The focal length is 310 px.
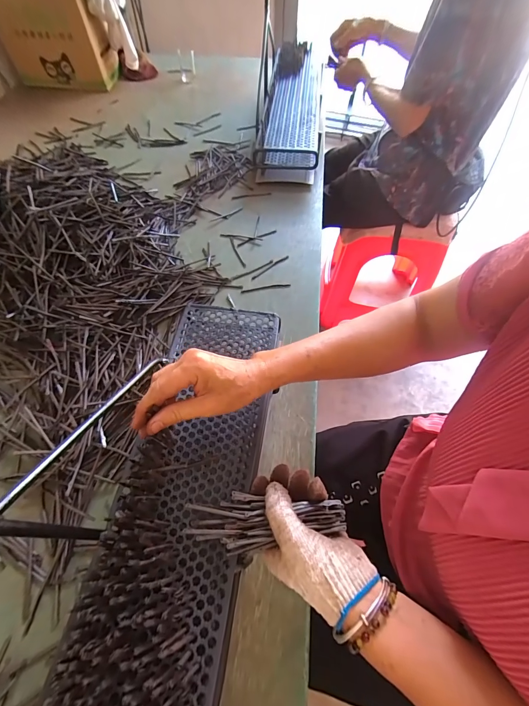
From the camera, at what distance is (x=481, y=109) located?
0.684 metres

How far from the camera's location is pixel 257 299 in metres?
0.594

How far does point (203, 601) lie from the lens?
29.2cm

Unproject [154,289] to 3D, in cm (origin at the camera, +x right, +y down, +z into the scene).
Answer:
(-20.4, -11.9, 58.4)

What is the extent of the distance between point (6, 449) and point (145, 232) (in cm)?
44.2

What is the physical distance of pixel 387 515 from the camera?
39.5cm

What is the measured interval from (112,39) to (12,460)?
1.357 m

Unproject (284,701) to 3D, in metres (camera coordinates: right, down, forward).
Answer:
(0.020, 0.350, 0.313)

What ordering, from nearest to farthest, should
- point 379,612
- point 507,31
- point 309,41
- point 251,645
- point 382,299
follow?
point 379,612, point 251,645, point 507,31, point 309,41, point 382,299

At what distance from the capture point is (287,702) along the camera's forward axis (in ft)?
1.026

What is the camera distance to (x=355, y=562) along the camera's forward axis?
0.272 m

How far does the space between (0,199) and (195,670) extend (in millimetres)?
734

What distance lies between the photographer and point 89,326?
1.719 feet

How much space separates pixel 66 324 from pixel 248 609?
49.6 cm

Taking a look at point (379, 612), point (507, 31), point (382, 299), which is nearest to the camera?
point (379, 612)

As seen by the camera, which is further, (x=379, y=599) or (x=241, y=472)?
(x=241, y=472)

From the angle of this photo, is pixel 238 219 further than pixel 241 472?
Yes

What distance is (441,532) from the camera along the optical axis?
0.860 ft

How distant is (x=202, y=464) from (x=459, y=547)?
0.825 ft

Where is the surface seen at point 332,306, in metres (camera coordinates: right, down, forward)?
(0.273, -0.187, 1.251)

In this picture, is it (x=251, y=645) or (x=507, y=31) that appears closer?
(x=251, y=645)

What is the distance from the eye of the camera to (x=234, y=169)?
0.814 metres

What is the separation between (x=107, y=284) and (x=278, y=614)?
0.553 m
